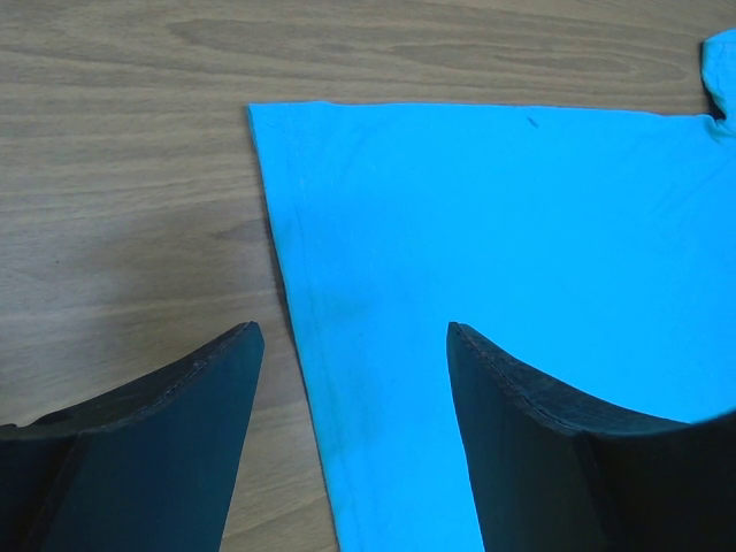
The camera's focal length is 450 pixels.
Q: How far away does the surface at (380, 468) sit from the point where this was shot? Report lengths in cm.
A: About 24.5 centimetres
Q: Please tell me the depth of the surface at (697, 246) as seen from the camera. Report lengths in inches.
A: About 14.6 inches
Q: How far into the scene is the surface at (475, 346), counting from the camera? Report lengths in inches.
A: About 4.6 inches
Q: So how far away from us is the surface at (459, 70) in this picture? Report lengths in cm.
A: About 26.6 centimetres
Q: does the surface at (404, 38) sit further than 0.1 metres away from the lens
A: Yep
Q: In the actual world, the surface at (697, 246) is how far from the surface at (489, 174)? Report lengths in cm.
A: About 22.3 centimetres
